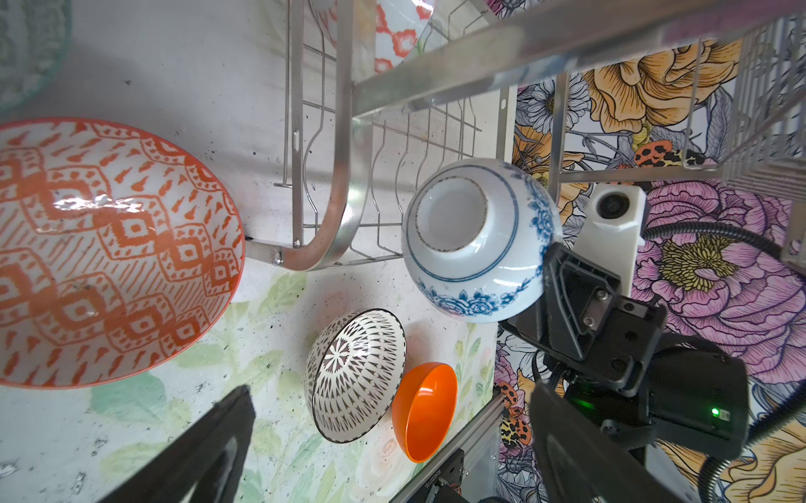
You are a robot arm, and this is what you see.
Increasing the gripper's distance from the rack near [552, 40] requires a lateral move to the left.
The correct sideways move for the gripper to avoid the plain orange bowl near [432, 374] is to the left.
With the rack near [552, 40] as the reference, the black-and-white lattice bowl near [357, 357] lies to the left in the picture.
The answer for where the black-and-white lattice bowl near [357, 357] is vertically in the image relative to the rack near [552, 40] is down.
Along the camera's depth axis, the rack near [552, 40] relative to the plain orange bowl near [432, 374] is closer.
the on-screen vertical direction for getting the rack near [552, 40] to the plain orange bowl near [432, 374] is down
